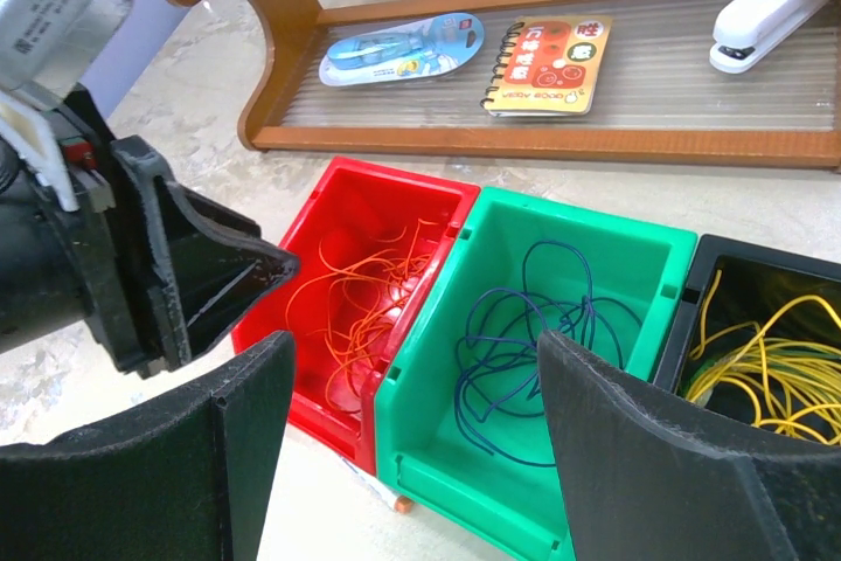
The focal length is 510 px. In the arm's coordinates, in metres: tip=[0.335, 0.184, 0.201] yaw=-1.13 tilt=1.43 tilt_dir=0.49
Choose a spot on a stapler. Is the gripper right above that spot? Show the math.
Stapler: pixel (750, 32)
Spot straight below the gripper: (528, 460)
Gap right in the picture ≈ 0.178 m
Gap up in the picture ≈ 0.241 m
Picture right, in the arm's axes = (cos(yaw), sin(yaw)) = (cos(-1.13), sin(-1.13)) = (0.427, -0.904)
Picture up, in the arm's axes = (-sin(yaw), cos(yaw)) = (0.904, 0.427)
Move = gap right × picture right + gap up × picture up = 0.178 × (0.427, -0.904) + 0.241 × (0.904, 0.427) = (0.294, -0.058) m
Goal = tip + move = (0.335, 0.184) + (0.294, -0.058) = (0.629, 0.126) m
Length of the move = √(0.294² + (-0.058)²) = 0.300 m
Lined up (within 0.02 m)? 0.300 ≥ 0.02, so no
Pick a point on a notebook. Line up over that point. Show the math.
Notebook: pixel (543, 84)
Spot straight below the gripper: (528, 460)
Gap right in the picture ≈ 0.047 m
Gap up in the picture ≈ 0.272 m
Picture right, in the arm's axes = (cos(yaw), sin(yaw)) = (cos(-1.13), sin(-1.13)) = (0.427, -0.904)
Picture up, in the arm's axes = (-sin(yaw), cos(yaw)) = (0.904, 0.427)
Move = gap right × picture right + gap up × picture up = 0.047 × (0.427, -0.904) + 0.272 × (0.904, 0.427) = (0.266, 0.074) m
Goal = tip + move = (0.335, 0.184) + (0.266, 0.074) = (0.601, 0.258) m
Length of the move = √(0.266² + 0.074²) = 0.276 m
Already lined up (within 0.02 m)? 0.276 ≥ 0.02, so no
